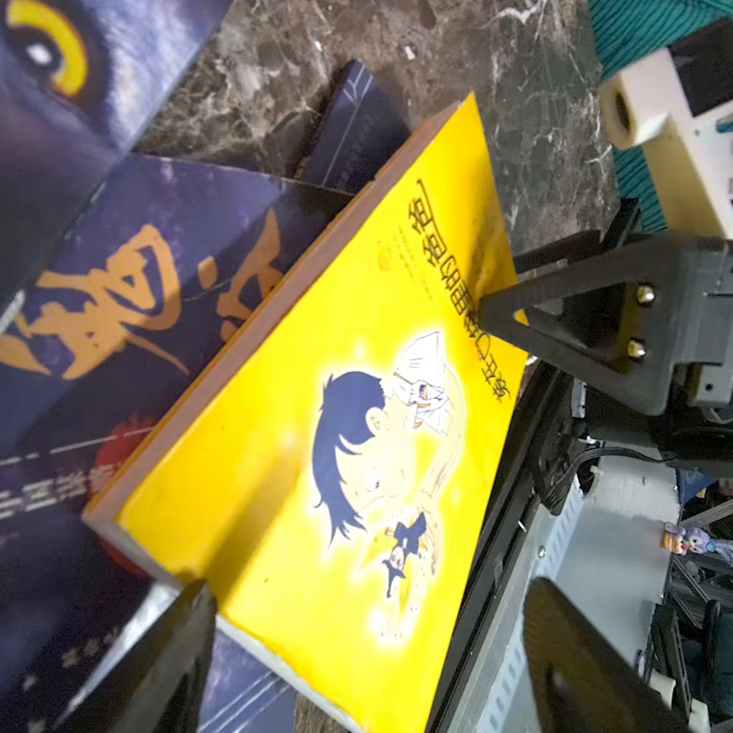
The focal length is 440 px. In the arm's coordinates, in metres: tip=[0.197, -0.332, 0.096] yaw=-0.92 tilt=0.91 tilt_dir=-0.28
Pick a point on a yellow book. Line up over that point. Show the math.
Yellow book: pixel (362, 446)
Spot straight below the gripper: (278, 562)
Error right in the picture ≈ 0.034 m
Error up in the picture ≈ 0.023 m
Picture right, in the arm's axes = (cos(yaw), sin(yaw)) = (cos(-0.92), sin(-0.92)) = (0.606, -0.796)
Picture up, in the arm's axes = (-sin(yaw), cos(yaw)) = (0.796, 0.606)
Move = error right × picture right + error up × picture up = 0.034 × (0.606, -0.796) + 0.023 × (0.796, 0.606) = (0.039, -0.013) m
Goal = tip + move = (0.197, -0.332) + (0.039, -0.013) = (0.236, -0.345) m
Distance to move = √(0.039² + (-0.013)²) = 0.041 m
Lined up already (within 0.02 m)? 0.041 ≥ 0.02, so no
